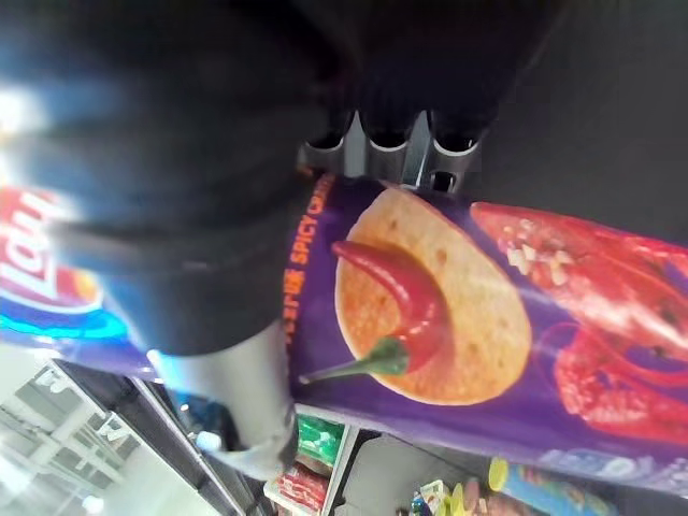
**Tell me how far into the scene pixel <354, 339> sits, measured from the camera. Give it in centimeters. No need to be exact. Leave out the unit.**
8

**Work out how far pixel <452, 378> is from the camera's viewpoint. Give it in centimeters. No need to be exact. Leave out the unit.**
8

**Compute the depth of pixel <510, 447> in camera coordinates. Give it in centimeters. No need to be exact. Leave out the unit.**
9

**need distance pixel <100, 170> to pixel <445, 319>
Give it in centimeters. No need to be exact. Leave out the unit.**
8

